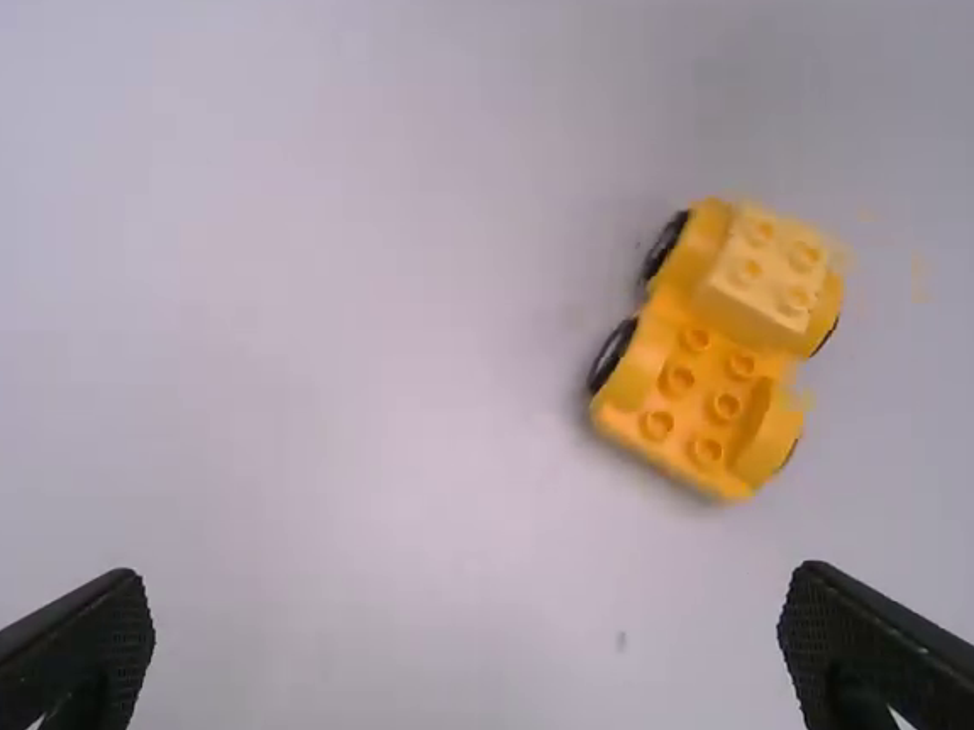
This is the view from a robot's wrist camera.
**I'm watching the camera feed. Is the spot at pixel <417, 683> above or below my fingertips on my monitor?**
below

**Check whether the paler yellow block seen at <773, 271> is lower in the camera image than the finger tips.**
no

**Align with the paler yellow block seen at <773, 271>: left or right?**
right

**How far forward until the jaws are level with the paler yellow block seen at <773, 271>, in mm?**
118 mm

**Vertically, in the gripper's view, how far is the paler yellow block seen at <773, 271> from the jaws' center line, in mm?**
11 mm up

